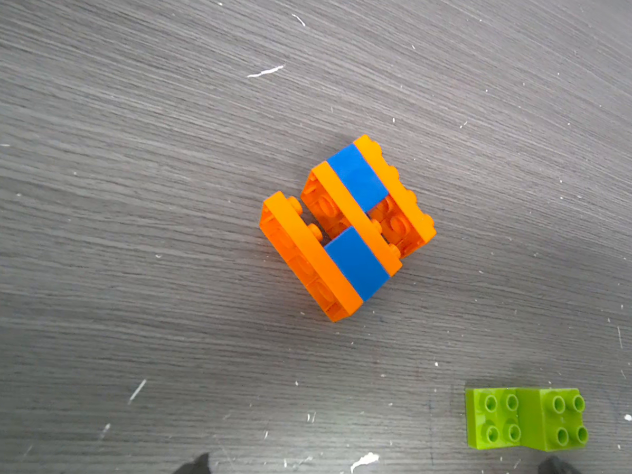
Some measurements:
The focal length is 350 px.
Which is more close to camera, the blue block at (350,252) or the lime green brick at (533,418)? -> The blue block
